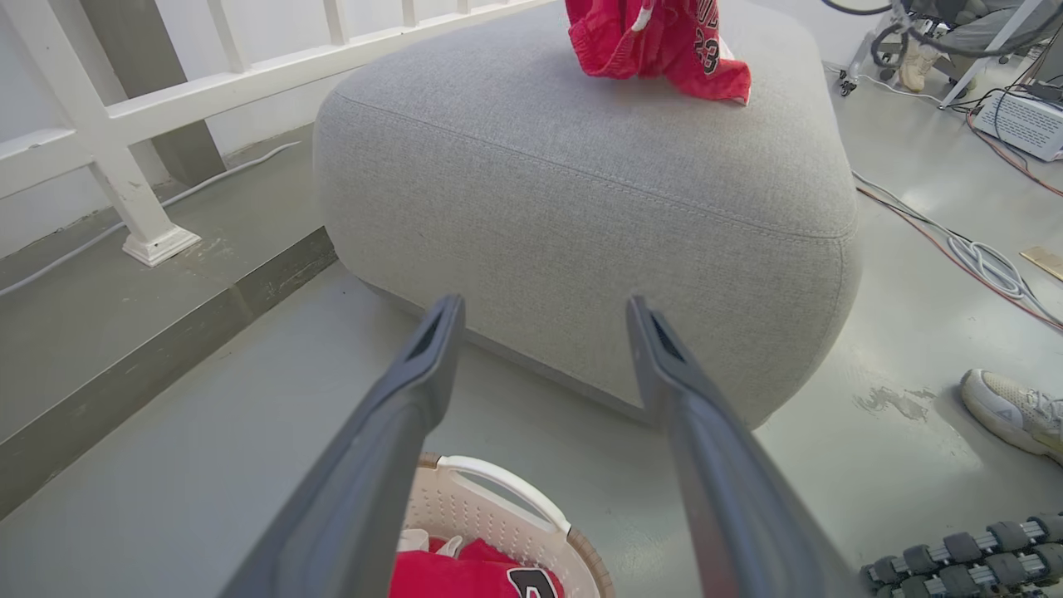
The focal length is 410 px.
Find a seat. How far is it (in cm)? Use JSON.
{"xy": [580, 191], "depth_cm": 31.4}
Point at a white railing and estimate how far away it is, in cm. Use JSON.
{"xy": [124, 116], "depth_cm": 44.2}
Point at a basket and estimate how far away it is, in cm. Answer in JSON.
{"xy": [497, 507], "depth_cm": 31.3}
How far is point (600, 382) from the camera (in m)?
0.403
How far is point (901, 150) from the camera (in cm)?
129.2
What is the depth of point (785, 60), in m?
0.529
